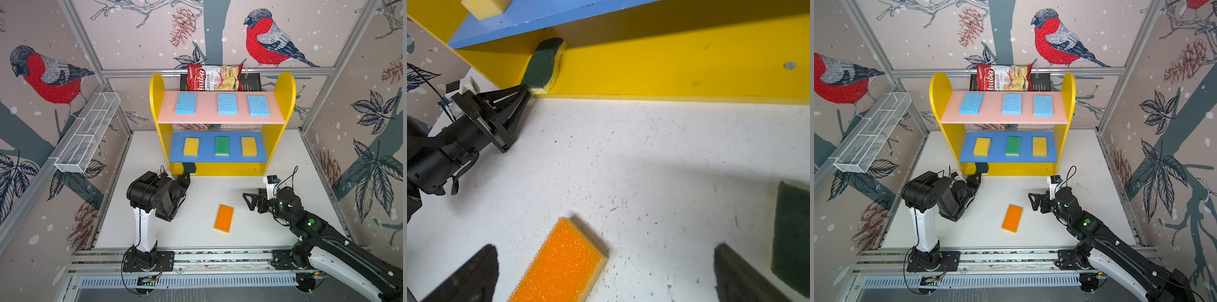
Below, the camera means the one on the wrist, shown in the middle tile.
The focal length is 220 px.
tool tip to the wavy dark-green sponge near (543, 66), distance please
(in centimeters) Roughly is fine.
36
